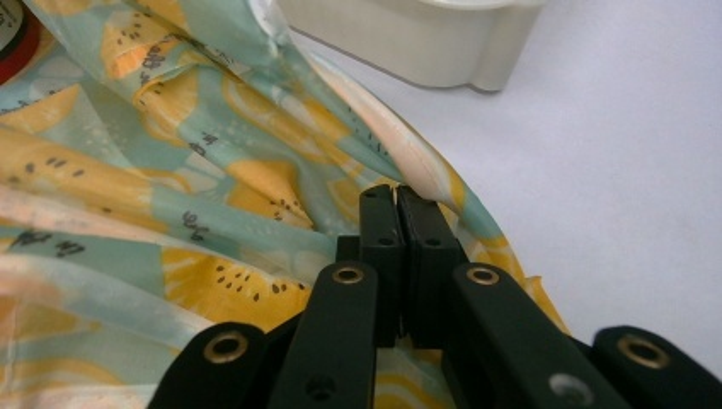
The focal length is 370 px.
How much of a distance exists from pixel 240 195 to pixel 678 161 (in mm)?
145

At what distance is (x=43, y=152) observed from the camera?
0.099 metres

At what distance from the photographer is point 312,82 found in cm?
10.3

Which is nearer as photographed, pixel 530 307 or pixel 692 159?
pixel 530 307

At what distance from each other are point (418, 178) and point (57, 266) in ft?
0.286

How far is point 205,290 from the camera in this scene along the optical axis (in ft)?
0.283

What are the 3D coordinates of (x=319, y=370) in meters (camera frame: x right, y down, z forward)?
(-0.005, 0.022, 0.049)

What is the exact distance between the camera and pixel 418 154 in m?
0.092

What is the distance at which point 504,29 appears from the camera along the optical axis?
0.116 m

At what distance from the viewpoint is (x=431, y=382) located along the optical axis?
0.078 metres

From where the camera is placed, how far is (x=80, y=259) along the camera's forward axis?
86 millimetres

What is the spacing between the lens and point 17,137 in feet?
0.333

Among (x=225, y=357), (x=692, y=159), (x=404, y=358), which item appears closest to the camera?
(x=225, y=357)

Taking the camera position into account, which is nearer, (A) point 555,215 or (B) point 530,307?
(B) point 530,307

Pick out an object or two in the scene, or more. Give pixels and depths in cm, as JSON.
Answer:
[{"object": "cloth", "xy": [171, 212], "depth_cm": 9.3}]

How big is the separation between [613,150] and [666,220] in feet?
0.093

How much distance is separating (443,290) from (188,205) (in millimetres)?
66

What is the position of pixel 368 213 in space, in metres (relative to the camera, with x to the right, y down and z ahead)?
(0.002, 0.002, 0.085)
